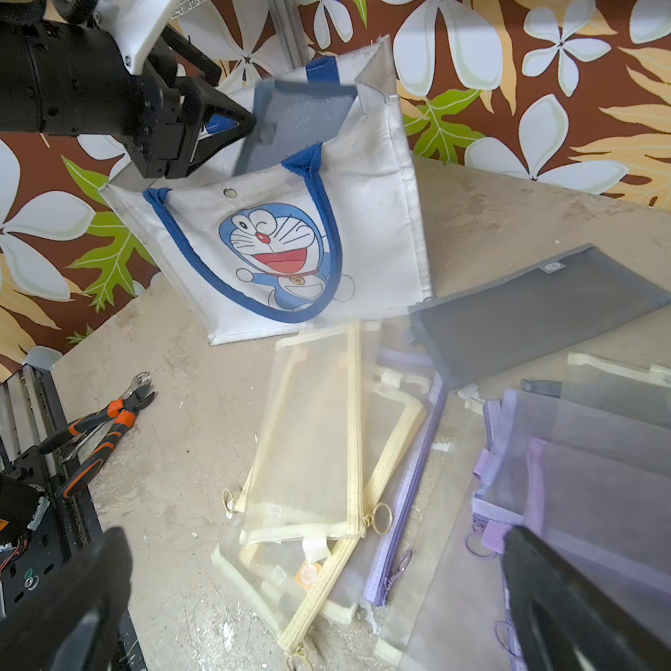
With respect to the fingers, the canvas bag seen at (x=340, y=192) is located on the right.
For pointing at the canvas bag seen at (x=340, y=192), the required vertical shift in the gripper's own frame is up.
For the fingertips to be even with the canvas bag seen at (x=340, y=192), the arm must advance 30.7 cm.
